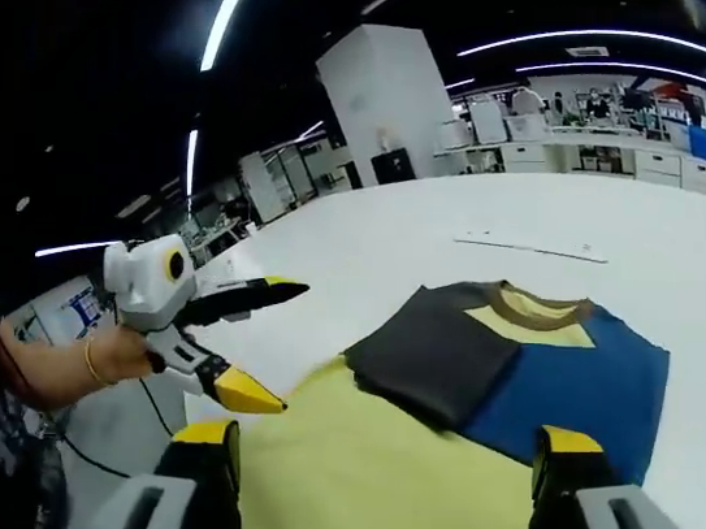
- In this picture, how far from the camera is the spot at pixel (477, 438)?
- 16.6 cm.
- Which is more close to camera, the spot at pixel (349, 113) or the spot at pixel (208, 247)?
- The spot at pixel (349, 113).
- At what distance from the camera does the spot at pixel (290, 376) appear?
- 33.2 cm.
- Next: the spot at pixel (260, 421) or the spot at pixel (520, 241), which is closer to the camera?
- The spot at pixel (260, 421).
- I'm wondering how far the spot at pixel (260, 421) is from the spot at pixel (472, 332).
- 26.7 cm.
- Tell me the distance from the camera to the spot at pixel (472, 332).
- 27.5 cm.
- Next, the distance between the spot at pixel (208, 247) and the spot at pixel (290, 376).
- 529.8 cm.
